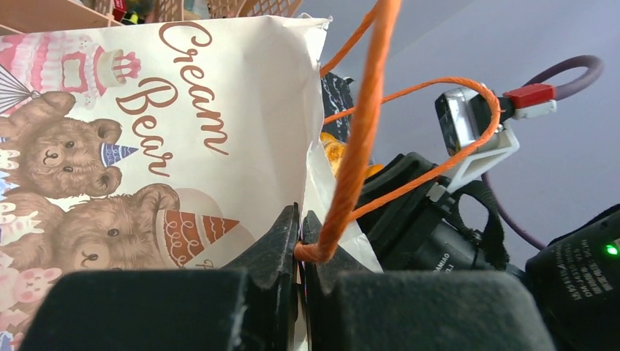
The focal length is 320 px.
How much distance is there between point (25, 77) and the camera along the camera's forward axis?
16.6 cm

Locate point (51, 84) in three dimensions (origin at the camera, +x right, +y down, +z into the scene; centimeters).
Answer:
(-13.7, -5.1, 16.9)

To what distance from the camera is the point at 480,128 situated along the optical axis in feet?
0.590

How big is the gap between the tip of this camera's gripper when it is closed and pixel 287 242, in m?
0.050

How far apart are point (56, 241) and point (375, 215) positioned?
15.7 cm

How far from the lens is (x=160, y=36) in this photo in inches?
7.08

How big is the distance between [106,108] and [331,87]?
72.0 cm

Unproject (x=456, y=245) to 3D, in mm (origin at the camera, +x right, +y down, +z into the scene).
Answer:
(86, 38, 178)

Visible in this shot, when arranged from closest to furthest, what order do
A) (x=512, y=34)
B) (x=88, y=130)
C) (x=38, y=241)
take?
(x=38, y=241), (x=88, y=130), (x=512, y=34)

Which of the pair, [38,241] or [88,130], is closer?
[38,241]

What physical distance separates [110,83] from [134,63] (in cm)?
1.7

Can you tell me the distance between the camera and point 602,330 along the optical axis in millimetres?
134

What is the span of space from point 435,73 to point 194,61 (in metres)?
0.760

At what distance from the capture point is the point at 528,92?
6.49 inches

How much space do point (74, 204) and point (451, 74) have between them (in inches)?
32.22

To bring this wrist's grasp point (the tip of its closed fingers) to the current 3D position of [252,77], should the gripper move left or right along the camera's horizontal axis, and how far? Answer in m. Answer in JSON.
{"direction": "left", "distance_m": 0.028}

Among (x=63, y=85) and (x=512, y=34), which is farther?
(x=512, y=34)

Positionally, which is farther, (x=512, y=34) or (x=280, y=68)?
(x=512, y=34)

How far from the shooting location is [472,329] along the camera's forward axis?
0.100 feet

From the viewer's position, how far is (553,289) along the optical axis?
0.150 m

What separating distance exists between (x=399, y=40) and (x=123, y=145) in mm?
834

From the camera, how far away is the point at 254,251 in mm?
95

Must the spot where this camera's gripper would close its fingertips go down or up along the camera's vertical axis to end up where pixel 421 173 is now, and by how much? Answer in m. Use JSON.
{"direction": "up", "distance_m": 0.021}

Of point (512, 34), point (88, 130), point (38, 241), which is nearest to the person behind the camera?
point (38, 241)

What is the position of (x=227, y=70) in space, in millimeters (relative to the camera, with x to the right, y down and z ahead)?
(-44, -62, 182)

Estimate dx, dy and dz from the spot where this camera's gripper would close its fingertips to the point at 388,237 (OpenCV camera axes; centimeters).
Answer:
(4.6, 1.2, 1.6)

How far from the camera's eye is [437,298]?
0.032 meters
